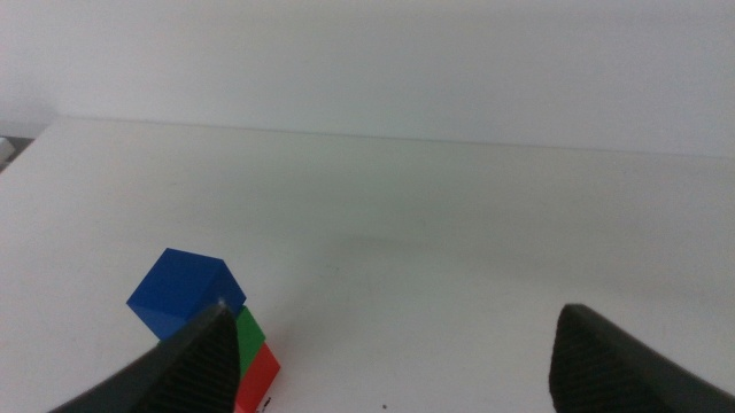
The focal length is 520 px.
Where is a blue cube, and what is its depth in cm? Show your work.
Location: (187, 282)
Edges: (152, 329), (223, 262)
Apparent span = sqrt((223 - 152)**2 + (329 - 262)**2) = 98 px
Physical span ~ 6.7 cm
Depth = focal length * physical span / apparent span = 520 * 6.7 / 98 = 35.6 cm
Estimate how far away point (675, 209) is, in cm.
53.5
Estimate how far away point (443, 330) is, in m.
0.479
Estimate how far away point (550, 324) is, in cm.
46.8
